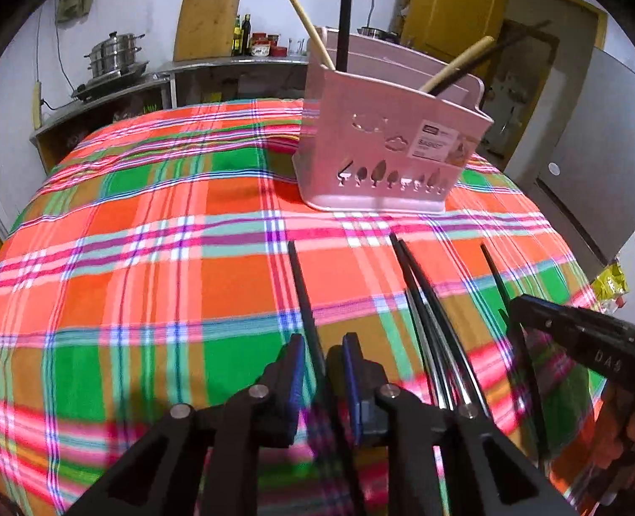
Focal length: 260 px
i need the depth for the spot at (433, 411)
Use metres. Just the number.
0.064
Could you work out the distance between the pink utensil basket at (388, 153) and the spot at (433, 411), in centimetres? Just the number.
16.9
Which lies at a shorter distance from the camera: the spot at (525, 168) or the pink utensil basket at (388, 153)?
pink utensil basket at (388, 153)
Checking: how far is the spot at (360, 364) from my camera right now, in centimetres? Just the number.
9.2
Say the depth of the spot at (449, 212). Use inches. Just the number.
9.2
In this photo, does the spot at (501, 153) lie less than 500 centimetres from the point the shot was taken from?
yes
